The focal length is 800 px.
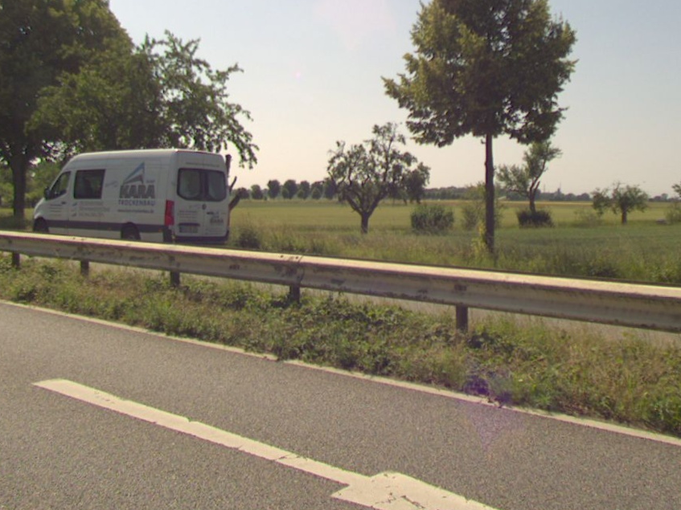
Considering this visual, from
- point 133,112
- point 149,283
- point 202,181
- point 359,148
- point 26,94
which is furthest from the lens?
point 359,148

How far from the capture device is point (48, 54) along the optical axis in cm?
3747

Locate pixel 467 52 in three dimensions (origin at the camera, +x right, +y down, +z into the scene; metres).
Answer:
(3.49, -5.41, 21.69)

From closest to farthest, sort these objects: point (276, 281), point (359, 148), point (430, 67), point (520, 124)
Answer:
point (276, 281) < point (430, 67) < point (520, 124) < point (359, 148)

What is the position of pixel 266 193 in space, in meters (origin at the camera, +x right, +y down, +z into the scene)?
(-1.75, -1.42, 18.91)

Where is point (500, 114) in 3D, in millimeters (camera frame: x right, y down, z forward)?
(4922, -4212, 24534)

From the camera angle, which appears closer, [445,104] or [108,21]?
[445,104]

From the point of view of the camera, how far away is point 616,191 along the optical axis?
2657 inches

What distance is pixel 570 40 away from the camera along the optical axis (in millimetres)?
22794

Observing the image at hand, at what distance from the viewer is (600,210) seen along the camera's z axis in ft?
226

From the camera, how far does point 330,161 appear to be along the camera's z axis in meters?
44.4

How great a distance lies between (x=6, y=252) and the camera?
12.0 meters

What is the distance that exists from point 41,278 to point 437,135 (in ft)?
49.8

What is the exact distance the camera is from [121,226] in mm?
19863

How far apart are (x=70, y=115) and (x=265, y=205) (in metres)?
16.3

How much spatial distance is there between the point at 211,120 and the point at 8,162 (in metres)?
14.5

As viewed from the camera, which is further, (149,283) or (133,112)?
(133,112)

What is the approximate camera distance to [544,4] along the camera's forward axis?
2334 centimetres

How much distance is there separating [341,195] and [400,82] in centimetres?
2084

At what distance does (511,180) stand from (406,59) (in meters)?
35.7

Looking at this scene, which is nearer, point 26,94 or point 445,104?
point 445,104

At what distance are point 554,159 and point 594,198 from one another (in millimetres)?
9521

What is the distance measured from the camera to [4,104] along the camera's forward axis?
117 ft
